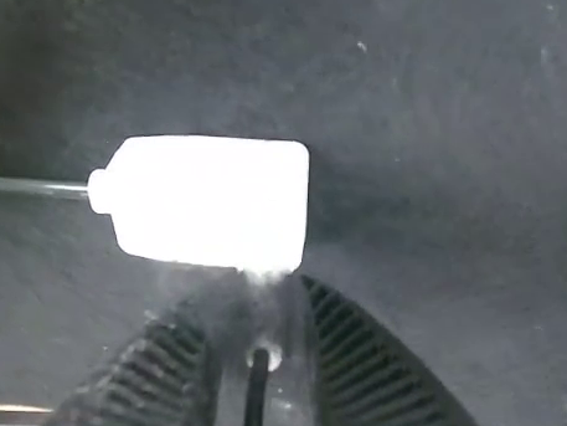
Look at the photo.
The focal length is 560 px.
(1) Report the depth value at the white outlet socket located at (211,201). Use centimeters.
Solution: Approx. 13.1 cm
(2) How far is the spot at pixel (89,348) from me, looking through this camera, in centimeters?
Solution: Approx. 19.8 cm
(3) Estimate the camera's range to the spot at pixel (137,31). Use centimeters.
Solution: Approx. 13.4 cm
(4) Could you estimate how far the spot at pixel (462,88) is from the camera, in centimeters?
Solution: Approx. 13.1 cm
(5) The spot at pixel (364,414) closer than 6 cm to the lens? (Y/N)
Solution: N
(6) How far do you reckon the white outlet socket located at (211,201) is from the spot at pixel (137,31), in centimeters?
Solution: Approx. 4.4 cm
